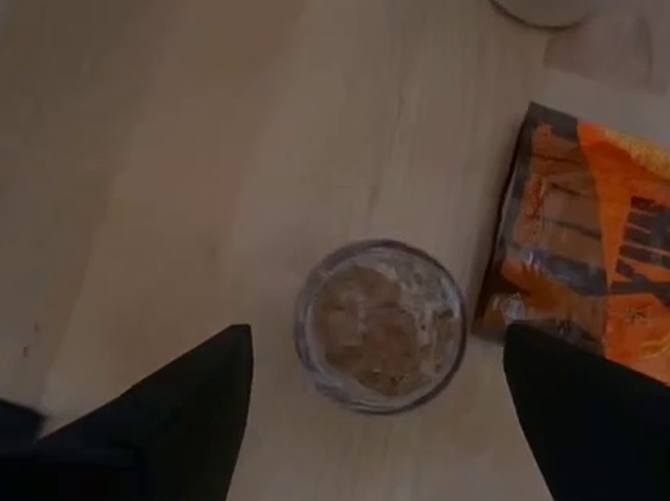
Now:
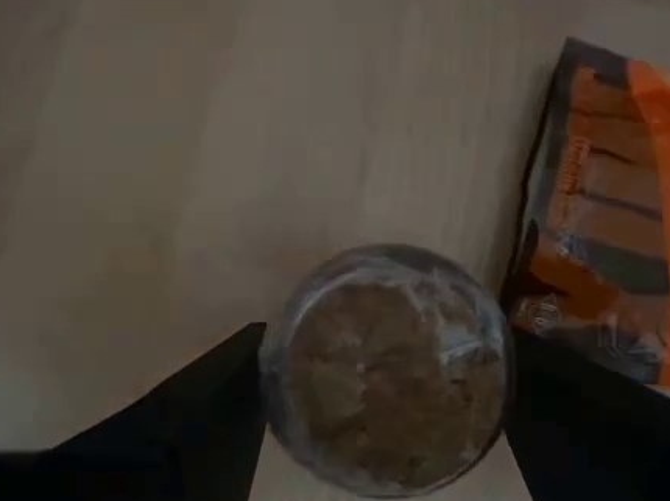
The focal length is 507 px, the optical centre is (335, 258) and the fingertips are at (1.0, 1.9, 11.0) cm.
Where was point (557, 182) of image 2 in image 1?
[521, 209]
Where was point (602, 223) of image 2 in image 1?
[555, 240]
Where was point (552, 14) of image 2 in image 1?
[521, 84]
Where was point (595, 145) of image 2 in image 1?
[551, 182]
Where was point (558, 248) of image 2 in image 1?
[522, 257]
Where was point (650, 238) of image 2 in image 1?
[592, 252]
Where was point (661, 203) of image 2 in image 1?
[601, 226]
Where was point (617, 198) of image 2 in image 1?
[567, 221]
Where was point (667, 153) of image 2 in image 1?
[606, 189]
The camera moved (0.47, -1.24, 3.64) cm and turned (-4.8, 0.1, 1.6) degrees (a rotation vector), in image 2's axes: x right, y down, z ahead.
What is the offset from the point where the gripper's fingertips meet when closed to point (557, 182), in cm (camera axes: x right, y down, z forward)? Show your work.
Match in image 1: (521, 209)
Lens distortion: small
Without the rotation = (521, 209) rotated by (4.8, -0.1, -1.6) degrees = (520, 160)
Parallax in x = 520 - 557 = -37 px
Pixels from centre = 520 - 335 = 185 px
Depth = (focal length * move right - pixels from centre * move ahead) / parallax = (507 * 0.47 - 185 * 3.64) / (-37) = (238.29 - 673.4) / (-37) = -435.11 / (-37) = 11.8 cm
Right of the camera = (x - centre x) * depth / focal length = (557 - 335) * 11.8 / 507 = 5.2 cm
Down from the camera = (y - centre y) * depth / focal length = (182 - 258) * 11.8 / 507 = -1.8 cm
From the fingertips = (right, down, depth) - fingertips = (5.2, -1.8, 11.8) - (1.0, 1.9, 11.0) = (4.2, -3.7, 0.8) cm
Between the fingers? no
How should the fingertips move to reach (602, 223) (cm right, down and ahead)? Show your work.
Match in image 1: (555, 240)
Lens distortion: small
Without the rotation = (555, 240) rotated by (4.8, -0.1, -1.6) degrees = (554, 191)
Parallax in x = 554 - 602 = -48 px
Pixels from centre = 554 - 335 = 219 px
Depth = (focal length * move right - pixels from centre * move ahead) / parallax = (507 * 0.47 - 219 * 3.64) / (-48) = (238.29 - 797.16) / (-48) = -558.87 / (-48) = 11.6 cm
Right of the camera = (x - centre x) * depth / focal length = (602 - 335) * 11.6 / 507 = 6.1 cm
Down from the camera = (y - centre y) * depth / focal length = (223 - 258) * 11.6 / 507 = -0.8 cm
From the fingertips = (right, down, depth) - fingertips = (6.1, -0.8, 11.6) - (1.0, 1.9, 11.0) = (5.1, -2.7, 0.6) cm
Between the fingers? no
